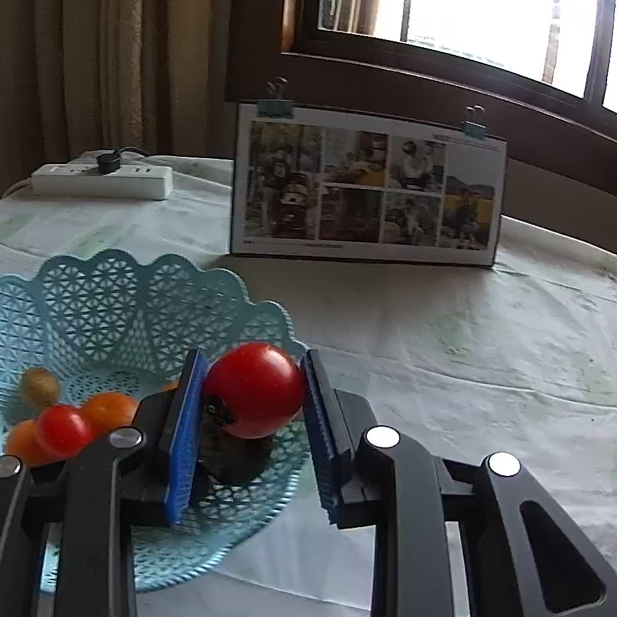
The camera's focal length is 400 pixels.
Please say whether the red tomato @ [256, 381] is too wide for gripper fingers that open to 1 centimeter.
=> Yes.
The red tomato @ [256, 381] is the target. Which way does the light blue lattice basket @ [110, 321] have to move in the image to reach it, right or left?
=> Right.
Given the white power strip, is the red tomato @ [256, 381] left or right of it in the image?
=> Right.
